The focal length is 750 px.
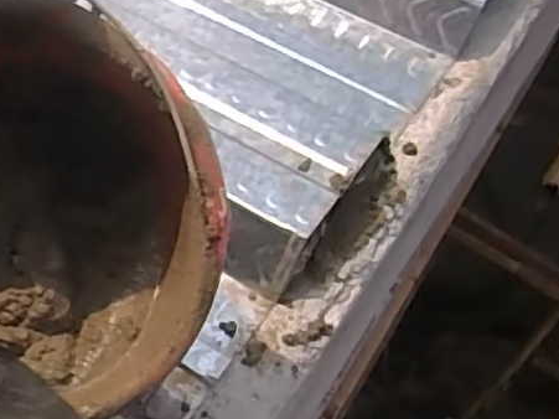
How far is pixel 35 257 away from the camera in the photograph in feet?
1.475

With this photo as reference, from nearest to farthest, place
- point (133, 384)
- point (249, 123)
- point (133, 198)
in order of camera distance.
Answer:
1. point (133, 384)
2. point (133, 198)
3. point (249, 123)

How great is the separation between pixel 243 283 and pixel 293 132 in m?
0.132

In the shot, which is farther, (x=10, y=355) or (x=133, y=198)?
(x=133, y=198)

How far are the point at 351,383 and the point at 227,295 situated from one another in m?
1.263

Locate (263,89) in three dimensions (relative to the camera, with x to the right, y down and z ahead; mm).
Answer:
(-15, -99, 644)

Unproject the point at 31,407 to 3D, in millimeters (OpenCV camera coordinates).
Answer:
(-143, 115, 416)

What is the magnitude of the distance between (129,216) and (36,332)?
0.341ft

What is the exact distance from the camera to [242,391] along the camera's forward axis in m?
0.532

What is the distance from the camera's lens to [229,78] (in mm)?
648

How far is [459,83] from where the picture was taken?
0.751m

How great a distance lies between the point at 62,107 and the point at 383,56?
1.184 ft

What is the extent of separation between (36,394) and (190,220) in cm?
13.7

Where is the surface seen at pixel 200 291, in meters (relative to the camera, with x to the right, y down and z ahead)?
(-0.045, 0.047, 0.424)

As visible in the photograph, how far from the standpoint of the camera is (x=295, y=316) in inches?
22.72

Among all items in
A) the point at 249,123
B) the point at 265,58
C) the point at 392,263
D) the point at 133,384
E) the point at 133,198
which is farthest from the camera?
the point at 392,263

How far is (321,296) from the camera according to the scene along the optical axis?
1.948 ft

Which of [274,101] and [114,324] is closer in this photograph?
[114,324]

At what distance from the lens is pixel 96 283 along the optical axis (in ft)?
1.586

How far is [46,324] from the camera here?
1.452 feet

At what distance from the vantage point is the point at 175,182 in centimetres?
49.7

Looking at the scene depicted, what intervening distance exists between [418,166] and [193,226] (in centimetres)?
31.1

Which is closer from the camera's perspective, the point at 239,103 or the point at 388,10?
the point at 239,103
